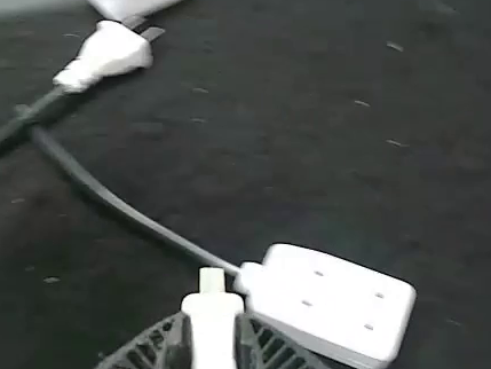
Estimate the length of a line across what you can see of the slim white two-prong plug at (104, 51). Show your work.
Real span ≈ 4.8 cm
Endpoints: (65, 66), (162, 30)
Span in pixels = √((162 - 65)² + (66 - 30)²) = 103 px
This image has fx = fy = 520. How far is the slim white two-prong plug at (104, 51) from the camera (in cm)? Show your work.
Depth = focal length · real span / span in pixels = 520 · 4.8 / 103 = 24.2 cm
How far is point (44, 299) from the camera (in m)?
0.186
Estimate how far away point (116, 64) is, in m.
0.232
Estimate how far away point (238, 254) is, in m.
0.196
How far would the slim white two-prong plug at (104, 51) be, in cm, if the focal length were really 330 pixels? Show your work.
Depth = focal length · real span / span in pixels = 330 · 4.8 / 103 = 15.4 cm
